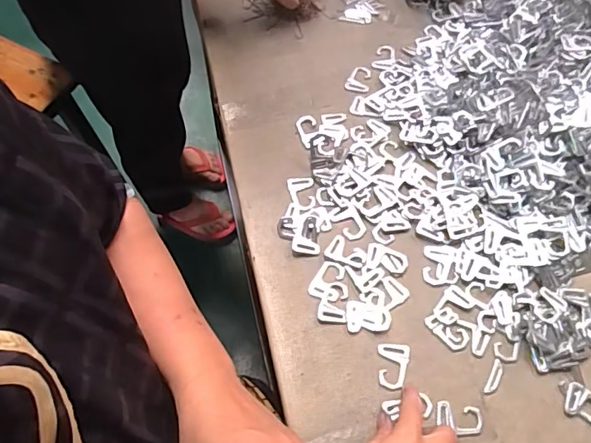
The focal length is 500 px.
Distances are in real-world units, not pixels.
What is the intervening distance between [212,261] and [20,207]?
4.077 ft

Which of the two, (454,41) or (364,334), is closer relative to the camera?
(364,334)

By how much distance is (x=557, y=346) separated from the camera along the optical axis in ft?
1.573

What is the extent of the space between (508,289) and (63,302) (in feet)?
1.386

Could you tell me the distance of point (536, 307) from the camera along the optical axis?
0.497 meters

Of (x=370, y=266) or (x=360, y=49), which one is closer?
(x=370, y=266)

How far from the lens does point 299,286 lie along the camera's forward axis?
0.509 metres

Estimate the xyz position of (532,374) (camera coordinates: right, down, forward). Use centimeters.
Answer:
(22.8, 14.7, 47.7)

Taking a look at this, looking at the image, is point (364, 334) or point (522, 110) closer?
point (364, 334)

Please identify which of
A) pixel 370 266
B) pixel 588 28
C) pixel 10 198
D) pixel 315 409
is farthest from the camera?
pixel 588 28

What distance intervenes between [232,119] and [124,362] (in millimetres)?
381

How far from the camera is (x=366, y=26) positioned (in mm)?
702

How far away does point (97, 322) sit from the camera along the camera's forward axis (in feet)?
0.925

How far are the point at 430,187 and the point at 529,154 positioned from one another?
0.366 feet

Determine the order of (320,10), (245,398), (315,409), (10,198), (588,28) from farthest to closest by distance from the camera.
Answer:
(320,10) → (588,28) → (315,409) → (245,398) → (10,198)

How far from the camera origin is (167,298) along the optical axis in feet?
1.255

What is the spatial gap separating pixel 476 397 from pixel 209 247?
3.543ft

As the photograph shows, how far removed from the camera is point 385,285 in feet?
1.675

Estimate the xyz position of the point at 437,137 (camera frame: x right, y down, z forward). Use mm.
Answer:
(168, -100, 587)

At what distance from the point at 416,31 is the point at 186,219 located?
899mm

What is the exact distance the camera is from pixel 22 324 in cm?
23.4

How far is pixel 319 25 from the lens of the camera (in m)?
0.704

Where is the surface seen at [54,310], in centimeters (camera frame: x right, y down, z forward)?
(-12.2, 4.5, 25.2)
